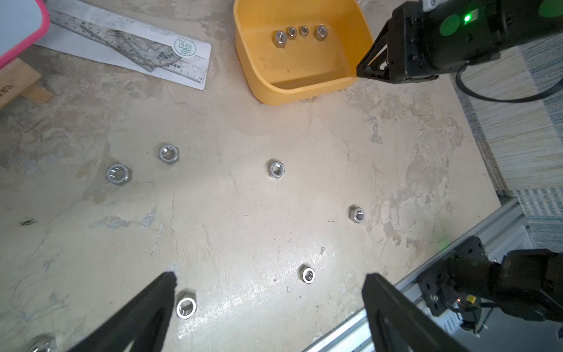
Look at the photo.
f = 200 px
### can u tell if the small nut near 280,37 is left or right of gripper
Going by the photo, right.

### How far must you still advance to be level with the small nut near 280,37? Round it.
Looks like 0.36 m.

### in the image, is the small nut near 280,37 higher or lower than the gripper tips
In the image, the small nut near 280,37 appears higher than the gripper tips.

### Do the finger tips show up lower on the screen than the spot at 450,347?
No.

